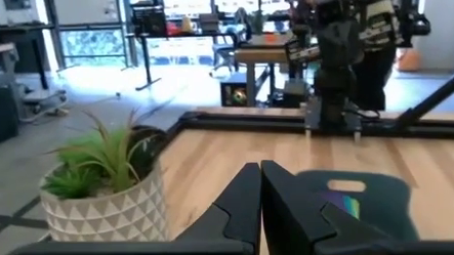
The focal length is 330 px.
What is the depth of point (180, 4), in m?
4.075
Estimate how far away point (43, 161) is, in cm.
249.2
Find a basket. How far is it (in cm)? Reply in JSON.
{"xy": [388, 202], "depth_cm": 42.8}
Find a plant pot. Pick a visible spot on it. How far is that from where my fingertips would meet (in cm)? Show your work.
Where the fingertips would meet: at (258, 176), depth ≈ 11.0 cm
Plant pot: at (107, 212), depth ≈ 32.8 cm
Forward = object depth - fingertip depth = 32.8 - 11.0 = 21.8 cm
Right of the fingertips ≈ -13.0 cm
Down from the fingertips ≈ 7.5 cm
Total distance = sqrt(forward^2 + right^2 + down^2) = sqrt(21.8^2 + (-13.0)^2 + 7.5^2) = 26.5 cm
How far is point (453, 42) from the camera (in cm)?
357.3
